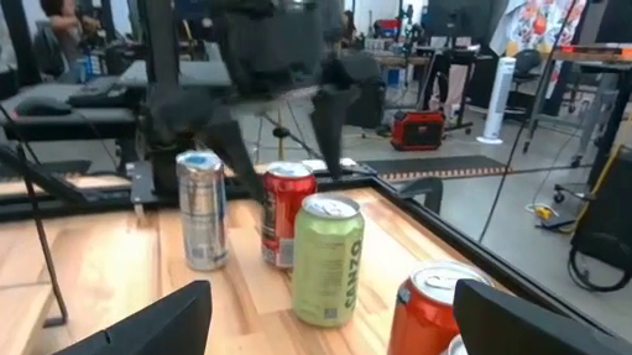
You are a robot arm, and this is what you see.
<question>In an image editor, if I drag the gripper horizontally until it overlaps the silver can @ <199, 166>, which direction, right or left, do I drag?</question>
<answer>left</answer>
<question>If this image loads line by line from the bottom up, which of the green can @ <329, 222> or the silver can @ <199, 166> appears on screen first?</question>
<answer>the green can</answer>
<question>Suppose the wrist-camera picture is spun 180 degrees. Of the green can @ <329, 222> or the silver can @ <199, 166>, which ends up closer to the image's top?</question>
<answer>the green can</answer>
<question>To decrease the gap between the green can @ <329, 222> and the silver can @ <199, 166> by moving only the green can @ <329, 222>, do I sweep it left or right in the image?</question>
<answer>left</answer>
